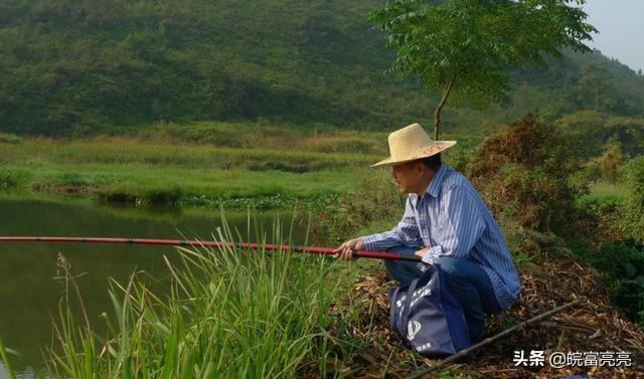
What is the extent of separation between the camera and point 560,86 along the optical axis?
203ft

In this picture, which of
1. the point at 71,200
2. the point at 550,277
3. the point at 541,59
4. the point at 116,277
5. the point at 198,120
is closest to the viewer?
the point at 550,277

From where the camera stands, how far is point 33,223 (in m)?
13.6

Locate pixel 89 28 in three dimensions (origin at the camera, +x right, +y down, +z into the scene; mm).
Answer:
(-16632, -11495, 57094)

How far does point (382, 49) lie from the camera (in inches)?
2694

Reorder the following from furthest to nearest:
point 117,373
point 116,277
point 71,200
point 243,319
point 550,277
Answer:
point 71,200, point 116,277, point 550,277, point 243,319, point 117,373

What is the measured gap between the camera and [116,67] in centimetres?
4938

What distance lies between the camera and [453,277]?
3.35 metres

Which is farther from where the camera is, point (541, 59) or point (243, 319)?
point (541, 59)

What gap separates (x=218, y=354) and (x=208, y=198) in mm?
15936

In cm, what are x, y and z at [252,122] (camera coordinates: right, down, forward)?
(-428, -412, 4891)

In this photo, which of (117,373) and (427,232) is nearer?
(117,373)

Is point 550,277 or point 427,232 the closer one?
point 427,232

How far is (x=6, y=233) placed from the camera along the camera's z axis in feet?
40.5

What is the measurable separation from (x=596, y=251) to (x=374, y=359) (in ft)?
10.4

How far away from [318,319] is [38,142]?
33.6m

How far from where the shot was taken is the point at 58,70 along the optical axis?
46.3 m

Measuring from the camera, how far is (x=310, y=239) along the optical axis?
34.6ft

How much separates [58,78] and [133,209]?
103 ft

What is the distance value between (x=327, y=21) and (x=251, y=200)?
2133 inches

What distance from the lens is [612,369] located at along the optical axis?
3.47 metres

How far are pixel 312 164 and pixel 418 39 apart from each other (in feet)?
62.3

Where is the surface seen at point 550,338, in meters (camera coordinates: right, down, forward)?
(1.09, 0.71, 3.79)
